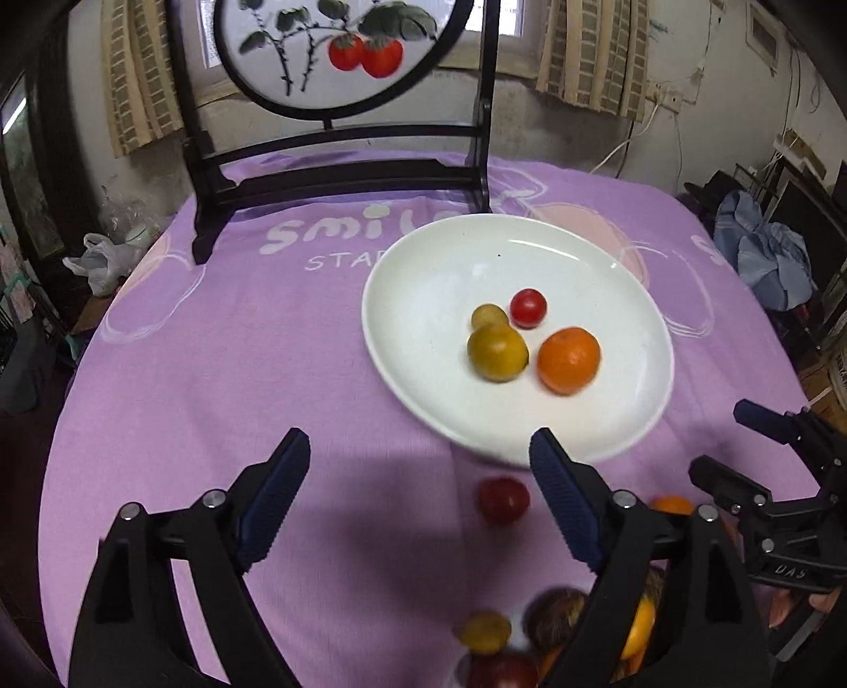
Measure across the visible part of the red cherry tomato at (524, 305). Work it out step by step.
Physical span ≈ 2.9 cm
Edge pixels: (514, 295), (541, 321)
Span in the image = √((541 − 514)² + (321 − 295)²) = 37 px
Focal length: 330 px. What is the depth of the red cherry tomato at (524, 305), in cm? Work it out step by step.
Distance from the camera = focal length × physical span / span in the image = 330 × 2.9 / 37 = 25.9 cm
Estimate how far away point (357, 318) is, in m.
0.261
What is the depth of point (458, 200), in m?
0.371
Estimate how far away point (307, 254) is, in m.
0.308
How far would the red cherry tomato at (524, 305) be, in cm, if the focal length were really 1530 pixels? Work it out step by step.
Distance from the camera = focal length × physical span / span in the image = 1530 × 2.9 / 37 = 119.9 cm
